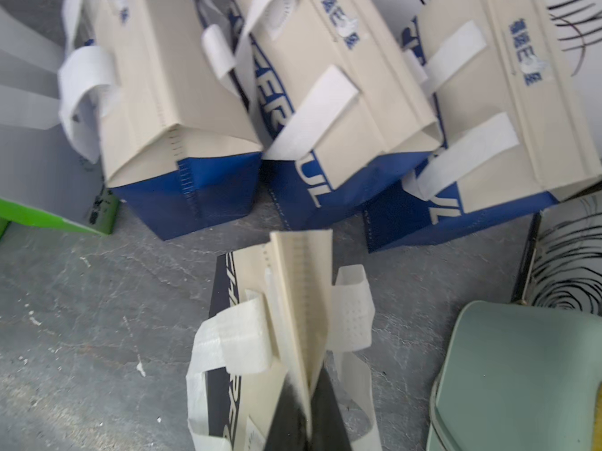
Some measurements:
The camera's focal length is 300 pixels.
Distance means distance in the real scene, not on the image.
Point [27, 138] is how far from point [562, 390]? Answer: 49.1 cm
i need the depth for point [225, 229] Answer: 40.1 cm
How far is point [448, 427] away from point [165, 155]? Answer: 39.8 cm
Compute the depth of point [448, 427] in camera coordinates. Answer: 35.2 cm
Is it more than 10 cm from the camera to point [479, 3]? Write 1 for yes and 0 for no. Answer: 1
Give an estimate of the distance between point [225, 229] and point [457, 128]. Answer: 29.0 cm
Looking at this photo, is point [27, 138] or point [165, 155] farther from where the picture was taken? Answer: point [27, 138]
